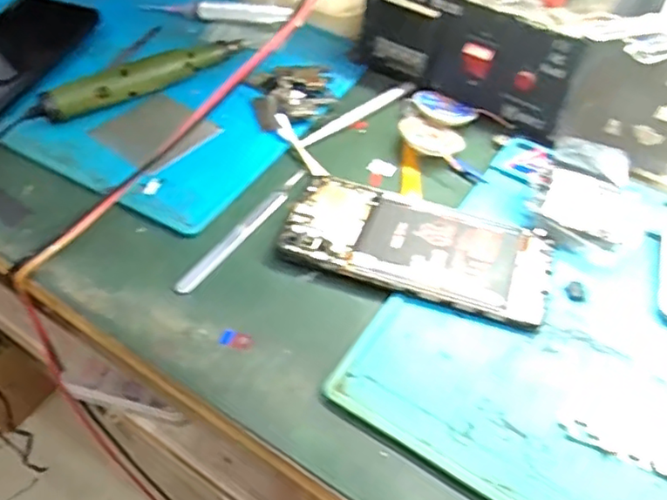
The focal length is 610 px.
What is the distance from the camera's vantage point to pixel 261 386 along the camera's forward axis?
0.307 m

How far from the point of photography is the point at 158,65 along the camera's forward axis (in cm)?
45.2

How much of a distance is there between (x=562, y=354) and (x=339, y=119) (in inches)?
8.98

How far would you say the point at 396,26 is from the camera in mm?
443

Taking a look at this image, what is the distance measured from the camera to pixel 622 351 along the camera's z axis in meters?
0.322

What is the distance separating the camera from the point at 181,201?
15.24 inches

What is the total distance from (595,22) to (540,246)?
149 mm

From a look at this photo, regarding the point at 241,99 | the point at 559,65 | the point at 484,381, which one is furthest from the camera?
the point at 241,99

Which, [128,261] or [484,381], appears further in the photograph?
[128,261]

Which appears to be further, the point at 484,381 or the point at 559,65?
the point at 559,65

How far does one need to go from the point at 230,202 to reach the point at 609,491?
0.264 meters

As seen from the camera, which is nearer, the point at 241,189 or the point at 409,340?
the point at 409,340

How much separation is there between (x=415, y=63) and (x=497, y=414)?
0.267 meters

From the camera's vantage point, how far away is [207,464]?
43.4cm

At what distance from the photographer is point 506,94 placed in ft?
1.401

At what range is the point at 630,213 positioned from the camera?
0.375 m

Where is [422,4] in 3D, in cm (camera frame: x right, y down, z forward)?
(6.2, -17.1, 42.3)

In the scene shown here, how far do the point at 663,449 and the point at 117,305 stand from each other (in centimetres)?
28.7

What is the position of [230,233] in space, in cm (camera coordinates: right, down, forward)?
(-6.3, -1.0, 37.4)

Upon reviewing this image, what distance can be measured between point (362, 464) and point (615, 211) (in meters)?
0.223

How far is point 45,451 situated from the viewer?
104.7cm

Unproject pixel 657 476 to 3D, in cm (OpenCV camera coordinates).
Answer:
(15.0, 10.5, 27.9)

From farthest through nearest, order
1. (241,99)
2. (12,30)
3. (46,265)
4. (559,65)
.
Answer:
(12,30) → (241,99) → (559,65) → (46,265)
